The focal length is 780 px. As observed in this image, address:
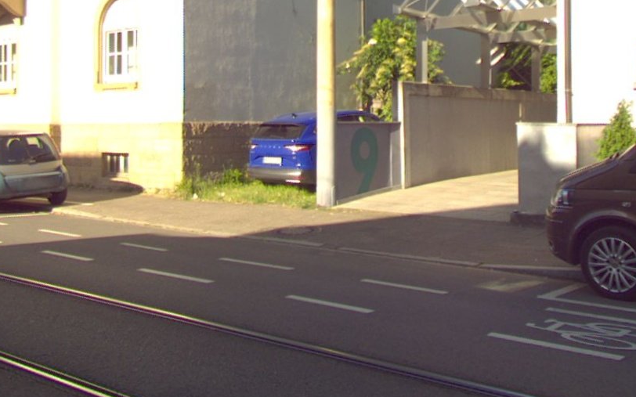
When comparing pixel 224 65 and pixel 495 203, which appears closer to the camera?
pixel 495 203

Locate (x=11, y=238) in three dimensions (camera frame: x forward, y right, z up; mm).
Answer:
(11280, -4420, -553)

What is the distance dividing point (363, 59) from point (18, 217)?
9.29m

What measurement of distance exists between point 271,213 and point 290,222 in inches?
46.3

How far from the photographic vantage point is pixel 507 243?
1065 centimetres

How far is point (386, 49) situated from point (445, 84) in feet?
5.78

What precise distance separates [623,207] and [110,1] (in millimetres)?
13281

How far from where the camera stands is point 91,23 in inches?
698

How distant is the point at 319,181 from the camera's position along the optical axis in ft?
44.9

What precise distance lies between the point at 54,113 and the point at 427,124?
353 inches

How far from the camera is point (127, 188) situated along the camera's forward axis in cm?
1712

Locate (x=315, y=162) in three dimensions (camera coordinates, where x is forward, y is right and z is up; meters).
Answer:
(13.65, -0.05, 0.62)

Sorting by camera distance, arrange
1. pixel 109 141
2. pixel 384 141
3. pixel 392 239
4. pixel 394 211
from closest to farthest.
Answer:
pixel 392 239 → pixel 394 211 → pixel 384 141 → pixel 109 141

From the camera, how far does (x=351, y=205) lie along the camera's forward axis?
14123mm

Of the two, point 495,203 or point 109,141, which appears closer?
point 495,203

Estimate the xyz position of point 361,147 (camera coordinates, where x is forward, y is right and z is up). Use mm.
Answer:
(14331, 790, 915)

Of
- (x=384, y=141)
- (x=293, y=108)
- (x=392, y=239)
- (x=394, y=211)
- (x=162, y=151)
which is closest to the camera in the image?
(x=392, y=239)

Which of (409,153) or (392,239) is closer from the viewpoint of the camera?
(392,239)

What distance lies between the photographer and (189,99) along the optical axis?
16.1 m

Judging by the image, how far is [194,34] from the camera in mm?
16132

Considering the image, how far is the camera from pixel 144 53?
1658cm

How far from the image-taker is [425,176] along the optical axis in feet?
52.2

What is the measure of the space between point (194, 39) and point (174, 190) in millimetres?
3105
